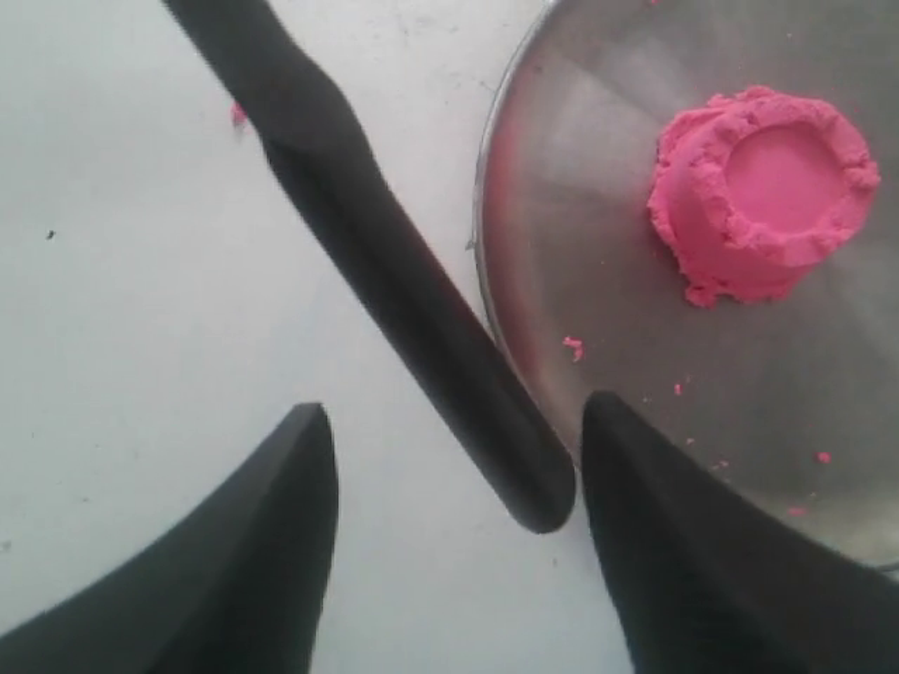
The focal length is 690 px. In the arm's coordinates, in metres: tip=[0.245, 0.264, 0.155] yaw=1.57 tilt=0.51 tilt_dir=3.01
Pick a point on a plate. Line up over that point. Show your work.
Plate: pixel (590, 169)
Going straight down, the gripper lands at: (409, 443)
Gap right in the image ≈ 0.066 m
Gap up in the image ≈ 0.106 m
Image right, in the arm's axes = (cos(yaw), sin(yaw)) = (cos(1.57), sin(1.57)) = (0.001, 1.000)
Image up, in the arm's axes = (-sin(yaw), cos(yaw)) = (-1.000, 0.001)
Move = gap right · image right + gap up · image up = 0.066 · (0.001, 1.000) + 0.106 · (-1.000, 0.001) = (-0.106, 0.066) m
Goal = tip + move = (0.245, 0.264) + (-0.106, 0.066) = (0.139, 0.330) m
Distance to move = √((-0.106)² + 0.066²) = 0.125 m
Lined up before moving (within 0.02 m)? 0.125 ≥ 0.02, so no
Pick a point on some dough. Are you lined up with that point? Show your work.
Dough: pixel (763, 188)
Going straight down, the gripper lands at: (409, 443)
Gap right in the image ≈ 0.118 m
Gap up in the image ≈ 0.091 m
Image right, in the arm's axes = (cos(yaw), sin(yaw)) = (cos(1.57), sin(1.57)) = (0.001, 1.000)
Image up, in the arm's axes = (-sin(yaw), cos(yaw)) = (-1.000, 0.001)
Move = gap right · image right + gap up · image up = 0.118 · (0.001, 1.000) + 0.091 · (-1.000, 0.001) = (-0.091, 0.118) m
Goal = tip + move = (0.245, 0.264) + (-0.091, 0.118) = (0.154, 0.382) m
Distance to move = √((-0.091)² + 0.118²) = 0.149 m
Lined up (within 0.02 m)? 0.149 ≥ 0.02, so no
